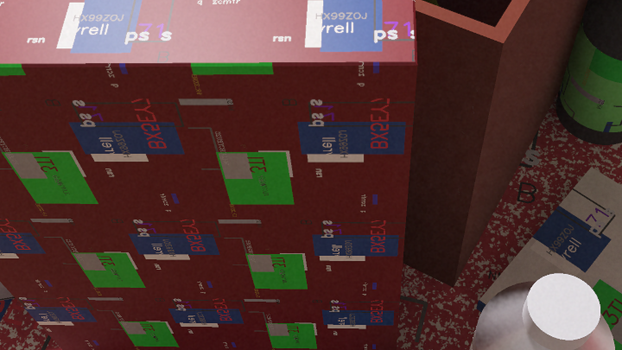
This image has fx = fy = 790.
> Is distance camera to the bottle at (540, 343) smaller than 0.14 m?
Nope
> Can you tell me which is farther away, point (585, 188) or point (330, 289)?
Point (585, 188)
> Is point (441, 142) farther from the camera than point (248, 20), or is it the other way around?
Point (441, 142)
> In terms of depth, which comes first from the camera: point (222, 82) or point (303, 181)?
Point (222, 82)
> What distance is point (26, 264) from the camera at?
0.361 m
